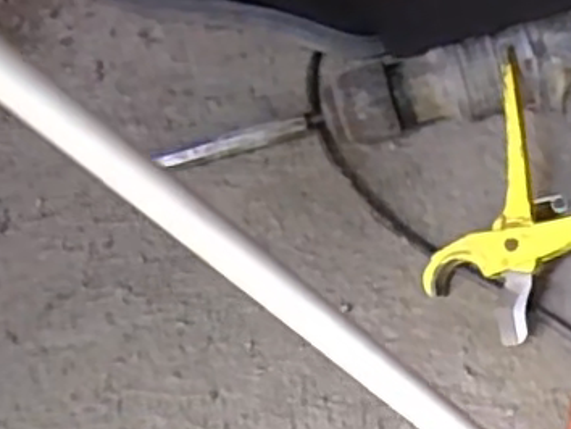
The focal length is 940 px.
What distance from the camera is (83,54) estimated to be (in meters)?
0.815

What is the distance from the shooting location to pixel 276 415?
63.7 cm

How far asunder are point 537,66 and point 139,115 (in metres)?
0.316

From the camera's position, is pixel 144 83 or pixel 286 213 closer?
pixel 286 213

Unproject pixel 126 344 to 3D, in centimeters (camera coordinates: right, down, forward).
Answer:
(-11.0, 9.2, 67.6)

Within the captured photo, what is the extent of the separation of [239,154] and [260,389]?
185mm

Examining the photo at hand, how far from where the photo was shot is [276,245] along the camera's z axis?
0.699m

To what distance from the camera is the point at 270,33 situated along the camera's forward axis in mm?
772

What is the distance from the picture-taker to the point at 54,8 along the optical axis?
846 millimetres

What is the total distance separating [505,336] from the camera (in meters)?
0.616

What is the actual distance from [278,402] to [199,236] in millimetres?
251

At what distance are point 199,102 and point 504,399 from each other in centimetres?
33.7

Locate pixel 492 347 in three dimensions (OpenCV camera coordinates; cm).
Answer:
(14.3, 9.2, 63.6)

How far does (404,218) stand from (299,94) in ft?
0.483

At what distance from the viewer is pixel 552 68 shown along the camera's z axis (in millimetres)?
641

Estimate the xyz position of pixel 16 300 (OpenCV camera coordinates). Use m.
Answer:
(-0.192, 0.064, 0.710)

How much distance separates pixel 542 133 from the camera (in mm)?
707

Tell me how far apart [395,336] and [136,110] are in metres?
0.285

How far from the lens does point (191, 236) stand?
0.423m

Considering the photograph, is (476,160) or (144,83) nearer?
(476,160)

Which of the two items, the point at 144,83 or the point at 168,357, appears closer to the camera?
the point at 168,357
